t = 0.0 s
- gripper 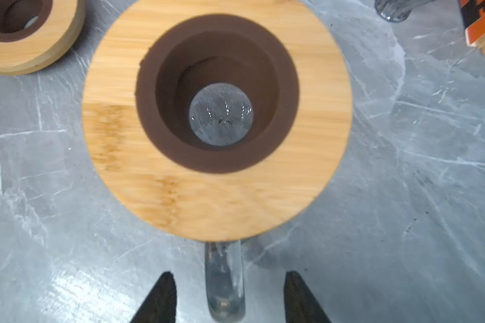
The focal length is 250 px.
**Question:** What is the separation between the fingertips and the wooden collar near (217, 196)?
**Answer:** About 3.6 cm

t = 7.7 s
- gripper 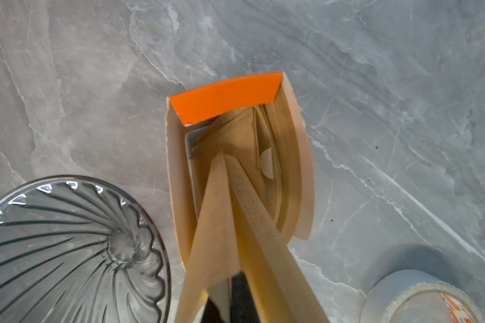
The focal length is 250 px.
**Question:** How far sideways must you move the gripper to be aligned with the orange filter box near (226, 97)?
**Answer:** Left by 0.2 cm

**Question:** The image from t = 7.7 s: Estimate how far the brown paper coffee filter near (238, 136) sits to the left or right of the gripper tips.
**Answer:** Right by 0.4 cm

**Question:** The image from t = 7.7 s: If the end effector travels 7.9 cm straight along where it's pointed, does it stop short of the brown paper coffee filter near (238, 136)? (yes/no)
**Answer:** No

